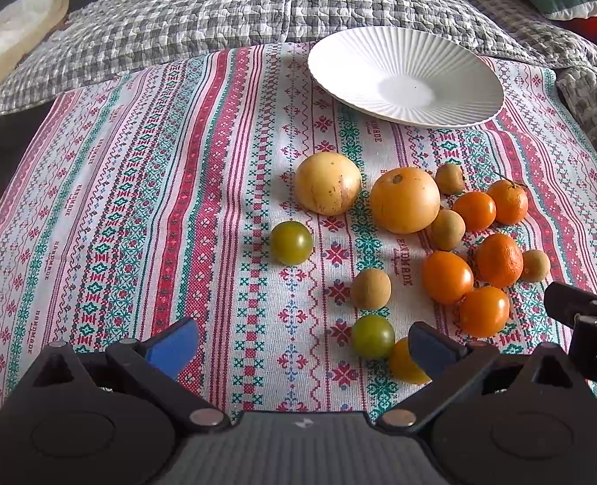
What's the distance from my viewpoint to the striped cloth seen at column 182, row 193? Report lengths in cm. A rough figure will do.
I'd say 27 centimeters.
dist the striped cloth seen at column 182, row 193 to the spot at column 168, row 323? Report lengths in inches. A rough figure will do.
Close to 5 inches.
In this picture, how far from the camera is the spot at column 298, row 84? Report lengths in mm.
That's 325 millimeters.
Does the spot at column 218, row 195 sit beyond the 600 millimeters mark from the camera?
no
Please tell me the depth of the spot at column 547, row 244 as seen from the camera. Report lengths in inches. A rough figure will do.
8 inches.
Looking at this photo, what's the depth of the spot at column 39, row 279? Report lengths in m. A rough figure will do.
I'd say 0.23 meters.
